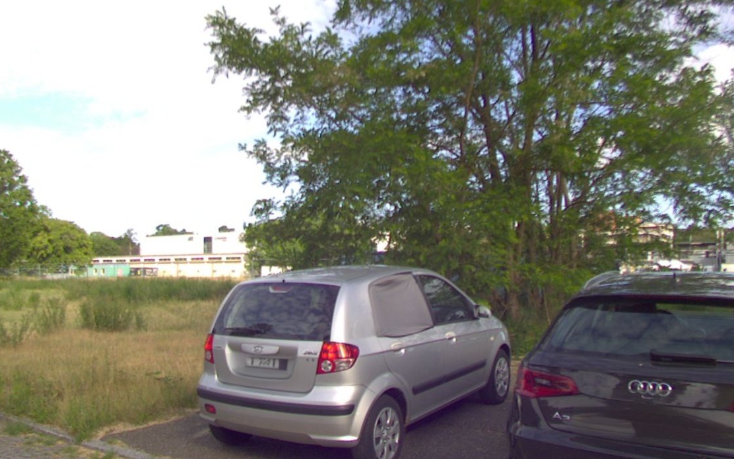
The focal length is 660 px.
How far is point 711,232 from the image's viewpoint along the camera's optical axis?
11270 millimetres

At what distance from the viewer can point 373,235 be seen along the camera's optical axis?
28.0 feet

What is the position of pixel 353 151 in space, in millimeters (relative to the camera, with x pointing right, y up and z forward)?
(-197, 967, 8475)

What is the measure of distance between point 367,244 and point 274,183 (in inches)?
136

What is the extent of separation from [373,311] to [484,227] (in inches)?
141

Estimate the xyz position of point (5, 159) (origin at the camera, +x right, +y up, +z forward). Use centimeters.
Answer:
(-3076, 586, 5334)

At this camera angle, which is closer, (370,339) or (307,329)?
(370,339)

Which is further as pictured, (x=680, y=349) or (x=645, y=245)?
(x=645, y=245)

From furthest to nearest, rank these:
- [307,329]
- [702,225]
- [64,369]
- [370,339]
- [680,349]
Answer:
[702,225] → [64,369] → [307,329] → [370,339] → [680,349]

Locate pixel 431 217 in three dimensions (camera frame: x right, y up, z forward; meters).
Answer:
(0.92, 0.16, 9.86)

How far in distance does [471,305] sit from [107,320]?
10226 mm

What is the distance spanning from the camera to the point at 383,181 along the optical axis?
8737mm

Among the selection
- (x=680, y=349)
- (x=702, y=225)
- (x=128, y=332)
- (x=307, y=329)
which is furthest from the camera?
(x=128, y=332)

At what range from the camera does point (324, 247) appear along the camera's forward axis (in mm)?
10388

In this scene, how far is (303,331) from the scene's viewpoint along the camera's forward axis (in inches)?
200

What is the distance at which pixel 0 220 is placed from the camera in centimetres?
4965

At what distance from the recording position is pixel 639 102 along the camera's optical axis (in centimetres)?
1052

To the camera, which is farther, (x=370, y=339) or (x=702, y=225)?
(x=702, y=225)

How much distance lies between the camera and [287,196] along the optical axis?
425 inches

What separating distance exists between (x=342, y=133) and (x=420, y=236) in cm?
214

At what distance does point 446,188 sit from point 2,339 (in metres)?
9.11

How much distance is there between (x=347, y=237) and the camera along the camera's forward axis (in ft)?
32.9

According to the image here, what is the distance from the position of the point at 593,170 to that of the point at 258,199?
537cm
